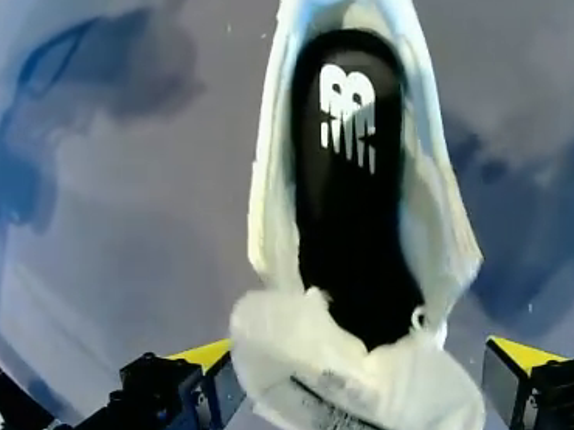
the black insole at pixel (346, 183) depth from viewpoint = 17.2 centimetres.
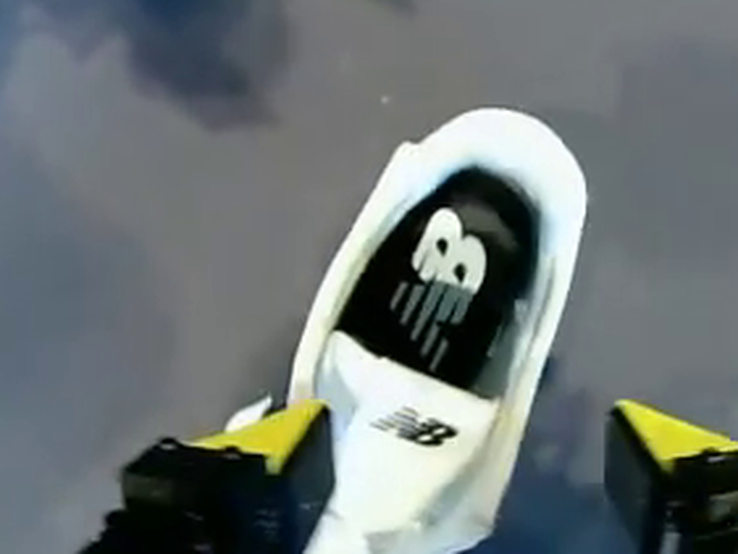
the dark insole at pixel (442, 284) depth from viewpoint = 21.5 centimetres.
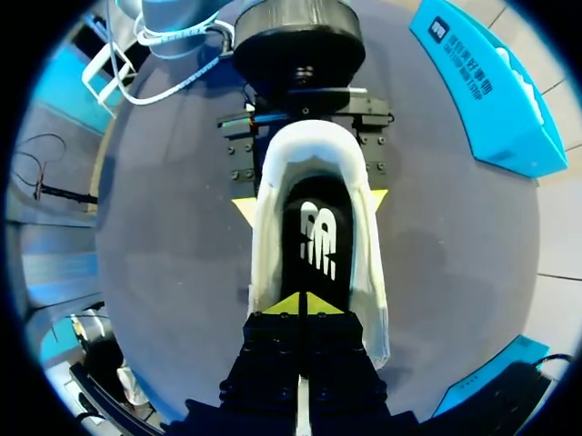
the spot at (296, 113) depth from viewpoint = 12.1 centimetres.
